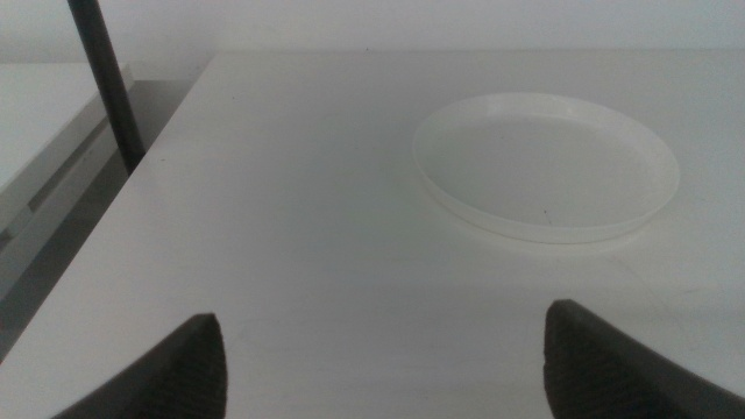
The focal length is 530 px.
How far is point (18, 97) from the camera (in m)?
0.491
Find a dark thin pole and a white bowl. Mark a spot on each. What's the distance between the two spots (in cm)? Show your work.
Dark thin pole: pixel (120, 105), depth ≈ 39.8 cm
White bowl: pixel (541, 164), depth ≈ 39.7 cm
Difference in the image plane ≈ 32.0 cm
Depth difference = 39.8 - 39.7 = 0.1 cm
Straight-line distance = sqrt(difference in the image plane^2 + depth difference^2) = sqrt(32.0^2 + 0.1^2) = 32.0 cm
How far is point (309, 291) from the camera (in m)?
0.304
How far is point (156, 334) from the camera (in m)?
0.281
